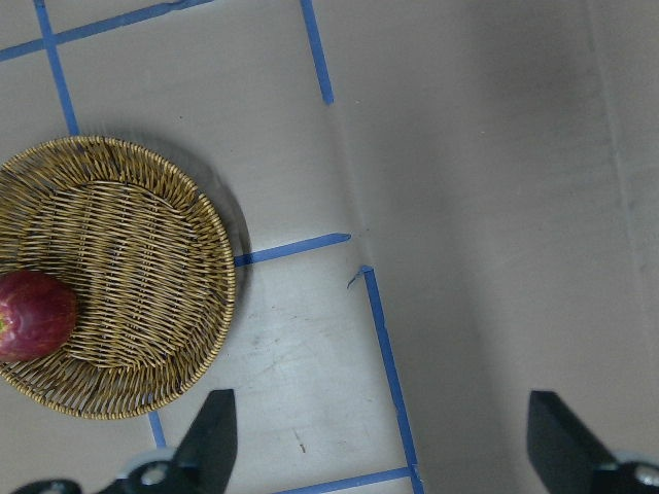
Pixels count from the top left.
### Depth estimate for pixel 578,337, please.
44.8 centimeters

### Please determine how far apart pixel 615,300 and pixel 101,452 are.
51.9 centimeters

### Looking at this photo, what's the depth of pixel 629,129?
42.1 centimeters

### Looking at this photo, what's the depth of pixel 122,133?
43.9 centimeters

